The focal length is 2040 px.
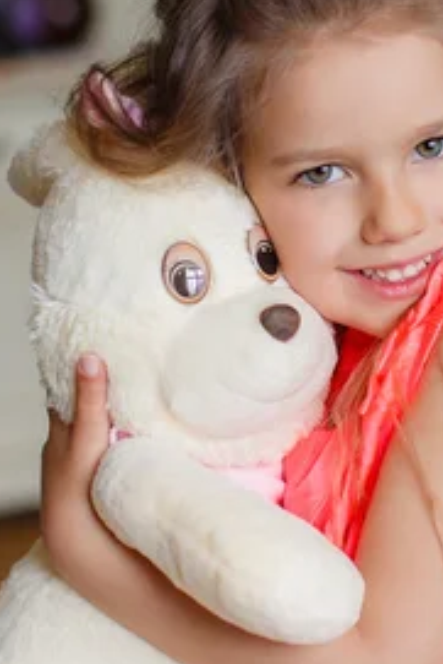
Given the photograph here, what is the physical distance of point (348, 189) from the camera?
995mm

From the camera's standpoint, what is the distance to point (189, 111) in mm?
998

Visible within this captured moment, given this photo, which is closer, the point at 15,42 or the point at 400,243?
the point at 400,243

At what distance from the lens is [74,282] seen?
3.32 feet

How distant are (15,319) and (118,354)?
2.45 metres

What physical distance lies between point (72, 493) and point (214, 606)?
0.41 ft

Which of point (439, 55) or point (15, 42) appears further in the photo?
point (15, 42)

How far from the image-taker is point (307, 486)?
103 centimetres

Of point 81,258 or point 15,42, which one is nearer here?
point 81,258

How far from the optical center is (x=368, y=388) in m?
1.01

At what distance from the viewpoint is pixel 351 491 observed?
3.33ft

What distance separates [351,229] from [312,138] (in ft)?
0.16

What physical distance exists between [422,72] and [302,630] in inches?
10.9

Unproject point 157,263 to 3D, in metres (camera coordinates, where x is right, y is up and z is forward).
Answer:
(-0.03, 0.03, 1.00)

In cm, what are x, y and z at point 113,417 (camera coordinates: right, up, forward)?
(-5, -4, 101)

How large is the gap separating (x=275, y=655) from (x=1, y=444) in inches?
98.1

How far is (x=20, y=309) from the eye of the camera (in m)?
3.43

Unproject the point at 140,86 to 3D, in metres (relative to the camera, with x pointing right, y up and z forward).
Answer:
(-0.04, 0.13, 1.05)

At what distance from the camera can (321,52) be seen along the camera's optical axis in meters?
0.98

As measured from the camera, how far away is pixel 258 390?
98 cm

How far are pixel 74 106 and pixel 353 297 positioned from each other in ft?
0.57
